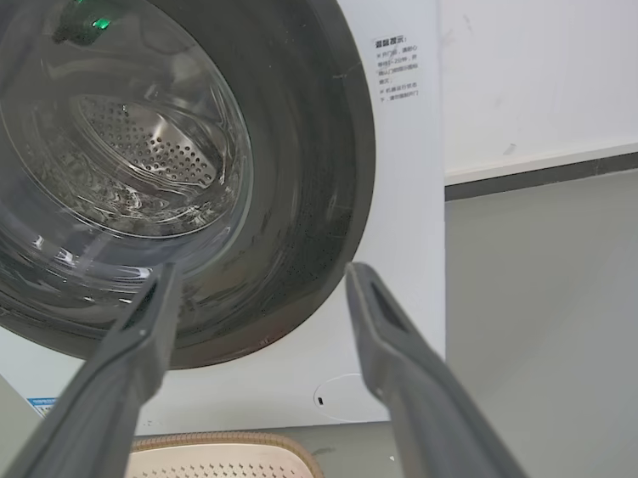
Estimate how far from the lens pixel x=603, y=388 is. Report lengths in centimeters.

62.5 cm, roughly.

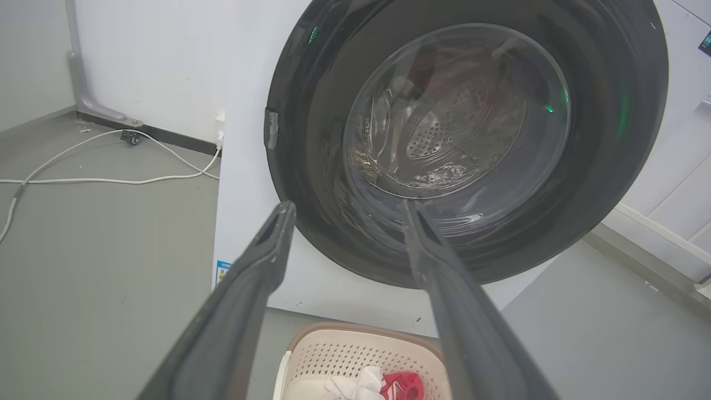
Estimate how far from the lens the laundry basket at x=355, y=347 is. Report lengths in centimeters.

50.6 cm, roughly.

